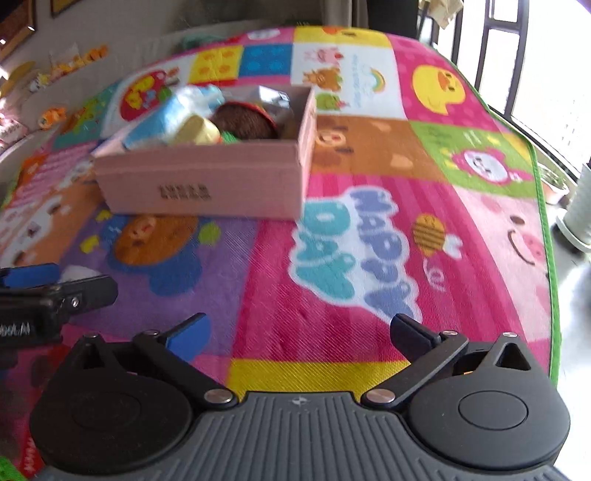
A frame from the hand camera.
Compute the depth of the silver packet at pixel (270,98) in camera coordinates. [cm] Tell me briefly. Along the camera's viewing axis, the silver packet at pixel (270,98) is 27.0 centimetres out.
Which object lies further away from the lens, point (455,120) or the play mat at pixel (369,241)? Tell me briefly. As for point (455,120) and the play mat at pixel (369,241), the farther away is point (455,120).
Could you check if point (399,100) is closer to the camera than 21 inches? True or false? True.
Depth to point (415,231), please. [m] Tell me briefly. Seen from the camera, point (415,231) lies at a depth of 0.212 metres.
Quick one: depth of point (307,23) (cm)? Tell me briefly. From where the picture was taken, point (307,23) is about 82.7 centimetres away.
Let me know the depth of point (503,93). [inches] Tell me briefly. From where the picture was taken, point (503,93) is about 70.1 inches away.
